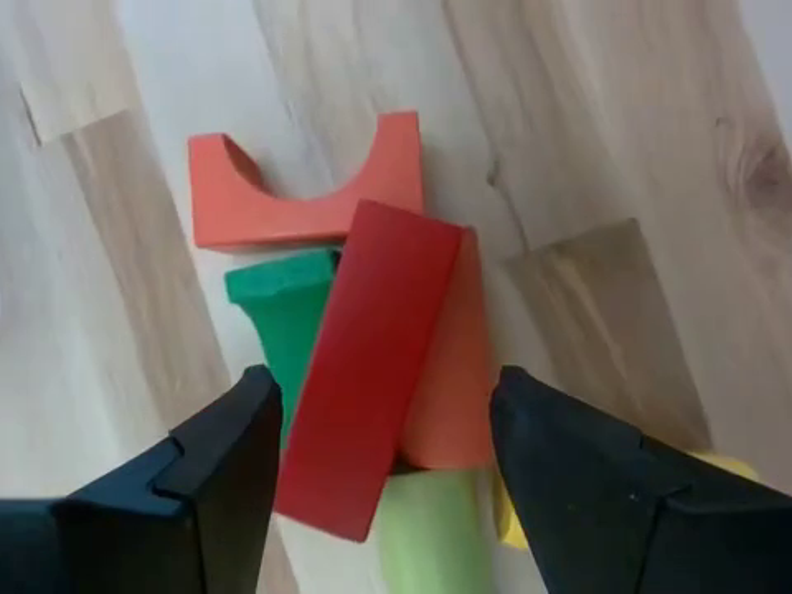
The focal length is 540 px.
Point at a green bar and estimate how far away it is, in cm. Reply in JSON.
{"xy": [434, 546], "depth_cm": 13.4}
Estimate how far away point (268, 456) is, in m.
0.089
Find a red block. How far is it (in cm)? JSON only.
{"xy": [401, 248], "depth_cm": 11.8}
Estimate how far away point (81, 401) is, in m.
0.176
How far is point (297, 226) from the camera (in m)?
0.136
